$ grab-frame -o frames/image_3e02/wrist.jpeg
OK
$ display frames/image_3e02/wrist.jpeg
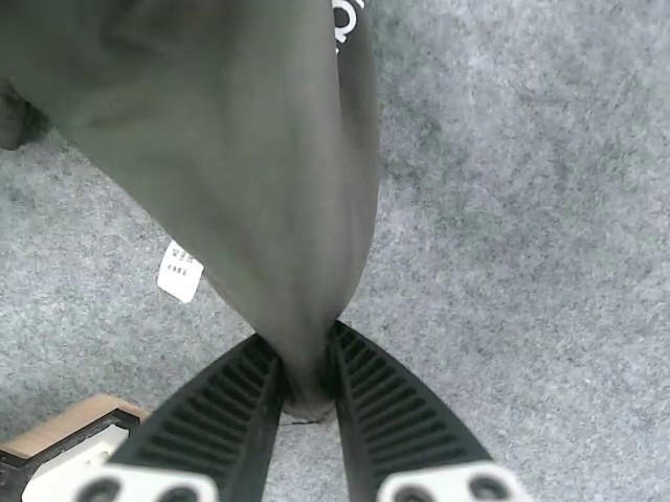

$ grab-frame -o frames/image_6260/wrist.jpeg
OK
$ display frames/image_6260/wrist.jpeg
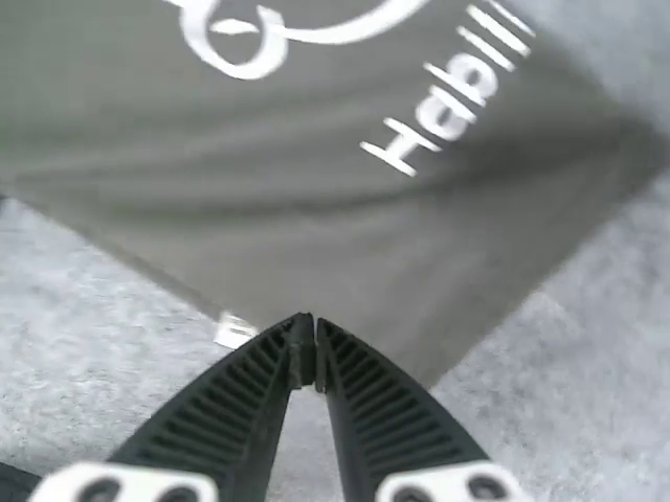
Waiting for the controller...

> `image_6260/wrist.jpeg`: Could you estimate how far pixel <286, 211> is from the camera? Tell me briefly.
The range from the camera to pixel <286, 211> is 19.0 centimetres.
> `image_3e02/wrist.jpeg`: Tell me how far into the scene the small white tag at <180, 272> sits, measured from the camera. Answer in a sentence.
The z-distance from the camera to the small white tag at <180, 272> is 23.4 centimetres.
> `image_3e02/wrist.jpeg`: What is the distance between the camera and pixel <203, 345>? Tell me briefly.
In camera coordinates, pixel <203, 345> has a depth of 24.7 centimetres.
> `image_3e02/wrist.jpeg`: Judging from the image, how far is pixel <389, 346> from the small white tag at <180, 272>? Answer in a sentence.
The vector from pixel <389, 346> to the small white tag at <180, 272> has a length of 11.6 centimetres.
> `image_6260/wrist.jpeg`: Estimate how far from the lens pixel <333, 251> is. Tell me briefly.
Looking through the camera, pixel <333, 251> is about 19.8 centimetres away.
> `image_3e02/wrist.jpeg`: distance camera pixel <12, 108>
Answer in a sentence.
From the look of it, pixel <12, 108> is 18.8 centimetres from the camera.
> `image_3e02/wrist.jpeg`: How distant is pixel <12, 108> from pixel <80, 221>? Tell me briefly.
As the crow flies, pixel <80, 221> to pixel <12, 108> is 5.7 centimetres.
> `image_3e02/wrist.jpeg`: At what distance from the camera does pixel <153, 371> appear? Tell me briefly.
Pixel <153, 371> lies at roughly 24.8 centimetres from the camera.
